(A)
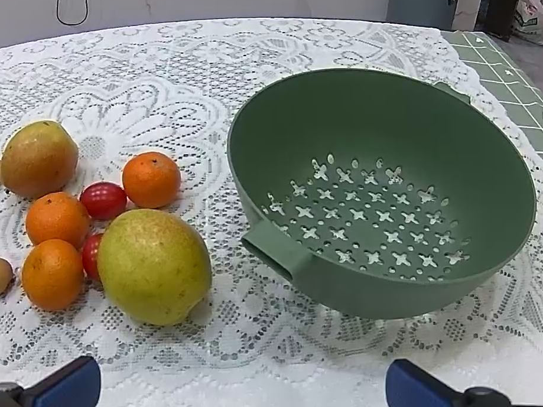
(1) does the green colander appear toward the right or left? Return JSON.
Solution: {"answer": "right"}
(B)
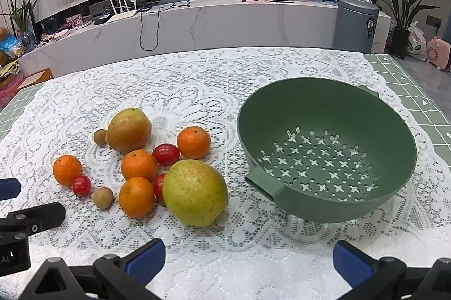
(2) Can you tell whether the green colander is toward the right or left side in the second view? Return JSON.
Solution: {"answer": "right"}
